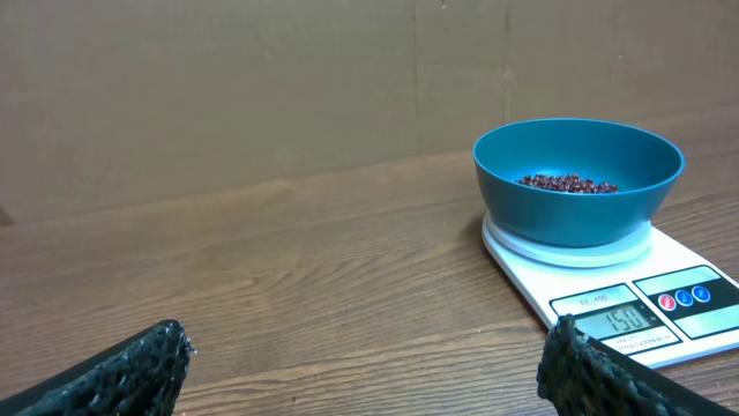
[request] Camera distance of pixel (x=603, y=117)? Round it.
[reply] Approx. 65 centimetres
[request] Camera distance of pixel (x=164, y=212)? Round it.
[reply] Approx. 56 centimetres
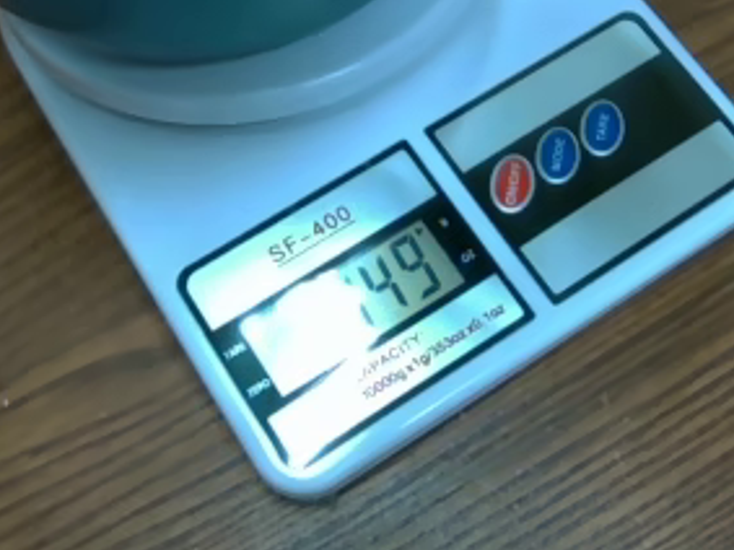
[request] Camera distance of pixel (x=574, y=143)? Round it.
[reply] Approx. 22 centimetres
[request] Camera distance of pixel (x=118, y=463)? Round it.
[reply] Approx. 21 centimetres
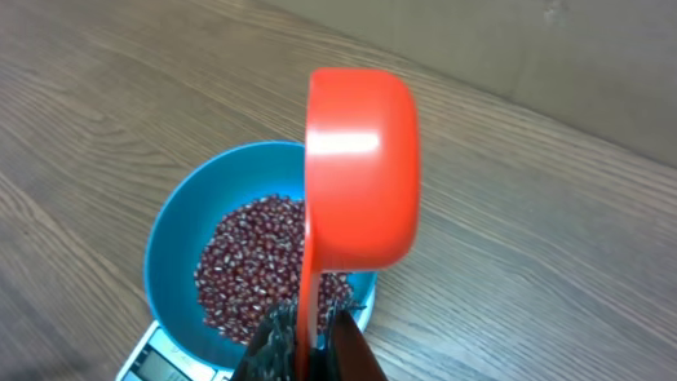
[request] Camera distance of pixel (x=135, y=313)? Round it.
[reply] Approx. 38 centimetres
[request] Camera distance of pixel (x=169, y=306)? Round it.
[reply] Approx. 29 centimetres
